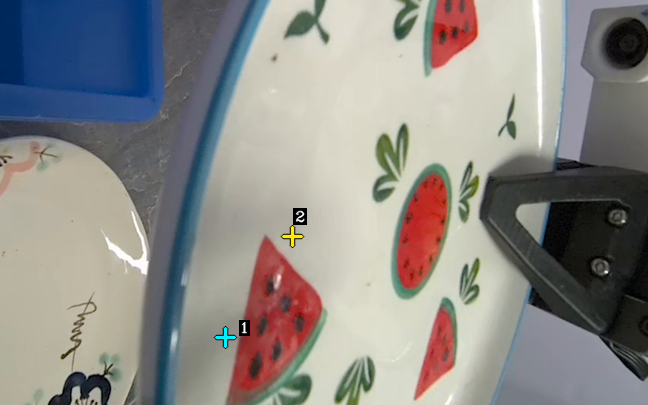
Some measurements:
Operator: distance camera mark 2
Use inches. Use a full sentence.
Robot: From the lens, mark 2 is about 4.2 in away.
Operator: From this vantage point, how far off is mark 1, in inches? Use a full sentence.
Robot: Relative to the camera, mark 1 sits at a depth of 3.6 in.
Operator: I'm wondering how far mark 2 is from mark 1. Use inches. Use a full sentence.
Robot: Measured in 3D, the distance from mark 1 to mark 2 is 0.9 in.
